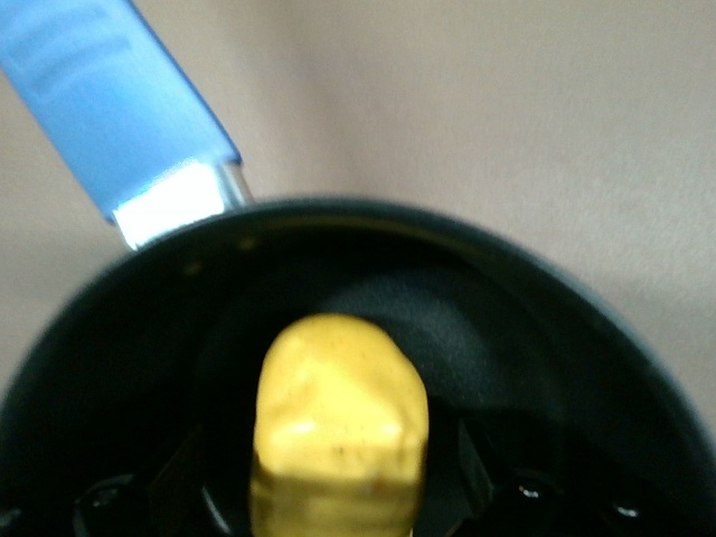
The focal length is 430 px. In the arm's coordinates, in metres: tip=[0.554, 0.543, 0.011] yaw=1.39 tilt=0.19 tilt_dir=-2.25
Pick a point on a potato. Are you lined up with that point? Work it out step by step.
Potato: pixel (338, 415)
Going straight down, the gripper lands at: (332, 427)
Offset right in the image ≈ 0.011 m
Offset up in the image ≈ 0.019 m
Image right, in the arm's axes = (cos(yaw), sin(yaw)) = (cos(1.39), sin(1.39)) = (0.180, 0.984)
Image up, in the arm's axes = (-sin(yaw), cos(yaw)) = (-0.984, 0.180)
Move = offset right × image right + offset up × image up = 0.011 × (0.180, 0.984) + 0.019 × (-0.984, 0.180) = (-0.017, 0.014) m
Target = tip + move = (0.554, 0.543) + (-0.017, 0.014) = (0.537, 0.557) m
Distance to move = √((-0.017)² + 0.014²) = 0.022 m
Lined up (within 0.02 m)? 0.022 ≥ 0.02, so no
